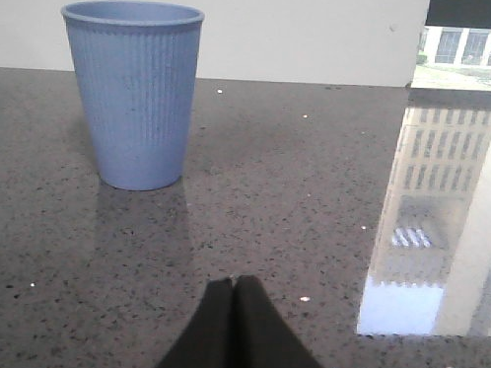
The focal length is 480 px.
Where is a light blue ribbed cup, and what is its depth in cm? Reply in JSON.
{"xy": [134, 90], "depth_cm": 27.4}
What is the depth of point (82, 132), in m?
0.398
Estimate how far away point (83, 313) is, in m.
0.212
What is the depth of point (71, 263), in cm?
24.1
